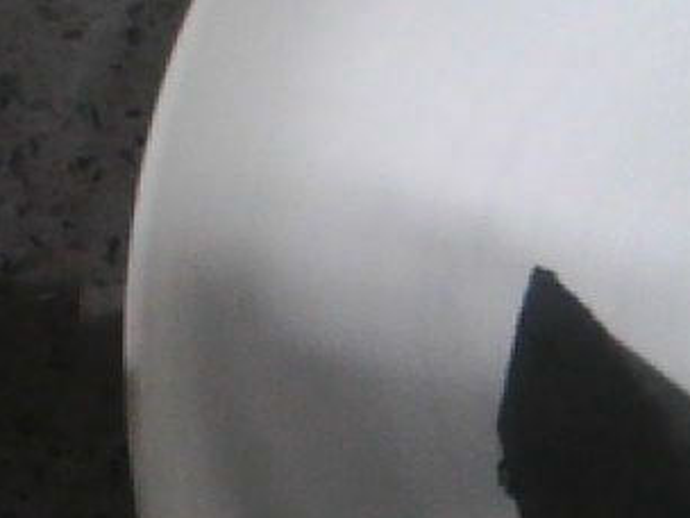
| camera depth of the spot at pixel x=609, y=207 | 0.16 meters |
| estimated depth of the spot at pixel x=491, y=244 | 0.15 meters |
| distance camera to the spot at pixel x=686, y=473 | 0.09 meters |
| depth at the spot at pixel x=103, y=412 | 0.14 meters |
| camera range to the spot at pixel x=634, y=203 | 0.16 meters |
| distance camera to the spot at pixel x=416, y=296 | 0.15 meters |
| viewer distance to the spot at pixel x=243, y=335 | 0.14 meters |
